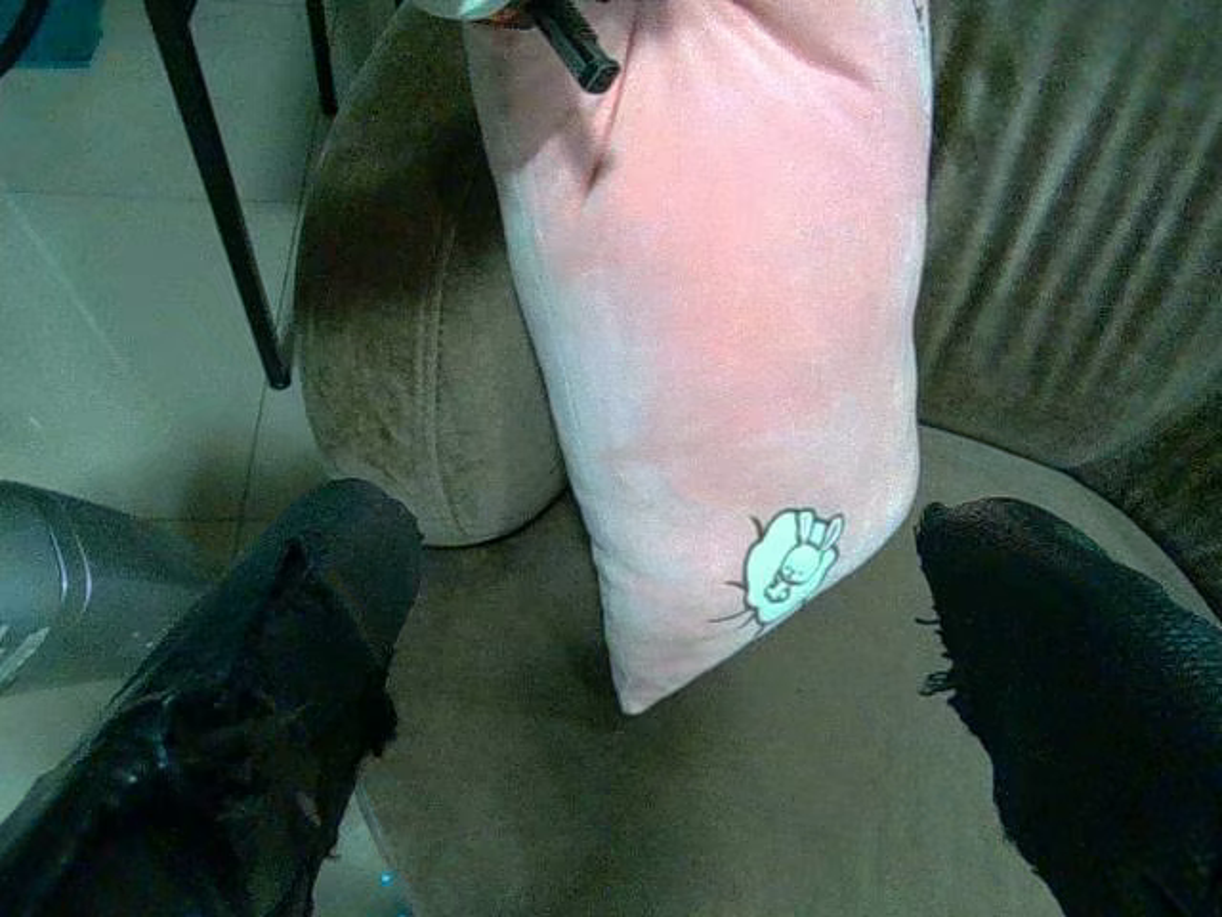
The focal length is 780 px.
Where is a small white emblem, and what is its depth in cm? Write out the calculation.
Position in the image: (791, 566)
Edges: (760, 625), (813, 510)
Size in pixels = sqrt((813 - 760)**2 + (625 - 510)**2) = 127 px
Physical size ~ 7.4 cm
Distance = focal length * physical size / size in pixels = 780 * 7.4 / 127 = 45.4 cm
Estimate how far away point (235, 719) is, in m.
0.063
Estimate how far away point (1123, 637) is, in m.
0.069
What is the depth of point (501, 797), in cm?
45.3
